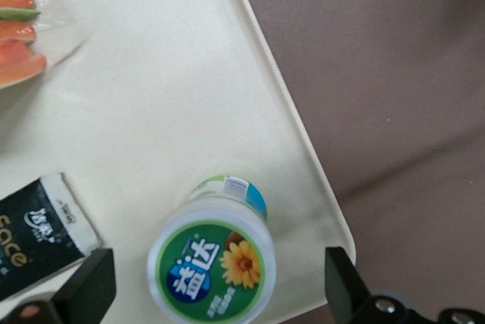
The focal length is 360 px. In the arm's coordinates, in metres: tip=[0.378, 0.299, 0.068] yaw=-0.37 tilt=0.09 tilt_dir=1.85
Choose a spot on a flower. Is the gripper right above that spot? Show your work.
Flower: pixel (242, 264)
Spot straight below the gripper: (223, 251)
Offset right in the image ≈ 0.009 m
Offset up in the image ≈ -0.002 m
Image right, in the arm's axes = (cos(yaw), sin(yaw)) = (cos(-0.37), sin(-0.37)) = (0.932, -0.362)
Image up, in the arm's axes = (-sin(yaw), cos(yaw)) = (0.362, 0.932)
Move = offset right × image right + offset up × image up = 0.009 × (0.932, -0.362) + (-0.002) × (0.362, 0.932) = (0.008, -0.005) m
Goal = tip + move = (0.378, 0.299) + (0.008, -0.005) = (0.386, 0.294) m
Length of the move = √(0.008² + (-0.005)²) = 0.009 m
Lined up (within 0.02 m)? 0.009 < 0.02, so yes
